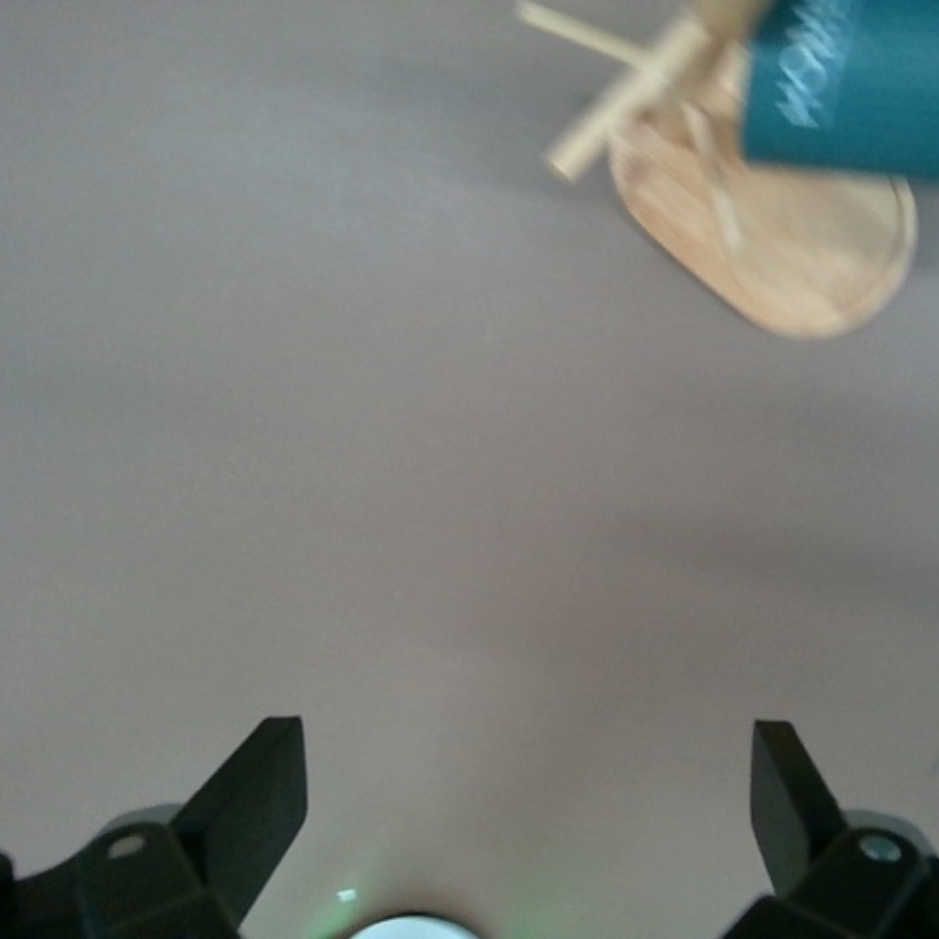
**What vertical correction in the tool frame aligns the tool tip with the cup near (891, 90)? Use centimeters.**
19.1 centimeters up

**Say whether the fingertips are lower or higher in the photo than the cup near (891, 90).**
lower

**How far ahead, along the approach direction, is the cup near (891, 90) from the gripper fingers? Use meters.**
~0.122 meters

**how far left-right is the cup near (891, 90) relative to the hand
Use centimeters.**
12.3 centimeters to the right

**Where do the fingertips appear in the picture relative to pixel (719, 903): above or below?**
above

